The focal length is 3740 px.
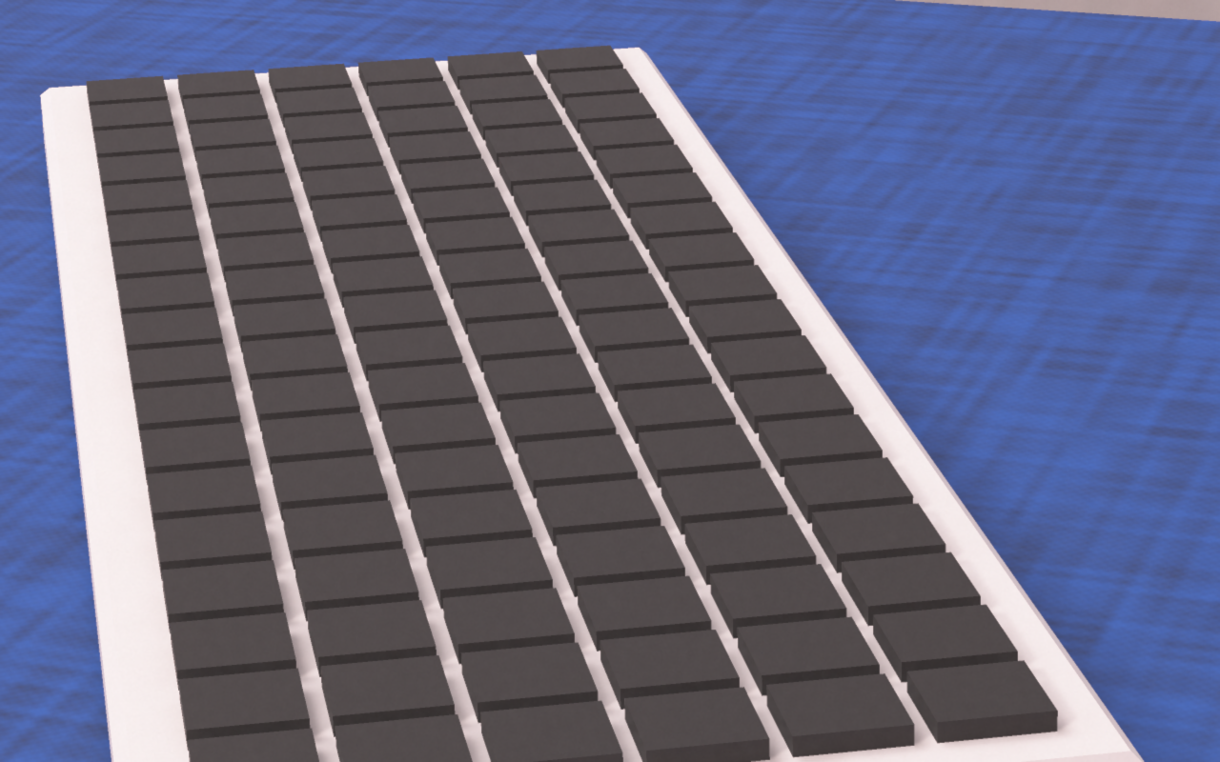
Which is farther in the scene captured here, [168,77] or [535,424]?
[168,77]

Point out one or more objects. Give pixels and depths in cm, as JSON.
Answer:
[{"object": "keyboard", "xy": [500, 442], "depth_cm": 58.6}]

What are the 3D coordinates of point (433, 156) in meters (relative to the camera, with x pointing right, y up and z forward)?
(-0.034, 0.043, 0.722)

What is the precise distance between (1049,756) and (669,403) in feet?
0.433

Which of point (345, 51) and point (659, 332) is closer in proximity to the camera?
point (659, 332)

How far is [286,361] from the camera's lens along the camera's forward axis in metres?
0.615

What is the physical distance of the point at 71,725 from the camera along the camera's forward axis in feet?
1.723

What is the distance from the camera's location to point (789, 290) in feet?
2.137

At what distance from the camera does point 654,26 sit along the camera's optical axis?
0.877m

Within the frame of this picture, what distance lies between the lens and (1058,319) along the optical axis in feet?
2.217

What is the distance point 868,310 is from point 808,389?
8.9cm

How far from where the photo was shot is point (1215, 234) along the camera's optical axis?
0.720 m

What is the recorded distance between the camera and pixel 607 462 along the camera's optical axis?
22.38 inches

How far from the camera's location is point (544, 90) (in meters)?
0.765

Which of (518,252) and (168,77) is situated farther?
(168,77)

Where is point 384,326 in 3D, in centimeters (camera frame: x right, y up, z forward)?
(-3.8, 0.9, 63.1)

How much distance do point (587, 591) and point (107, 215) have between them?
20.1cm

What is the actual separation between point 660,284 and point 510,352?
0.049 meters
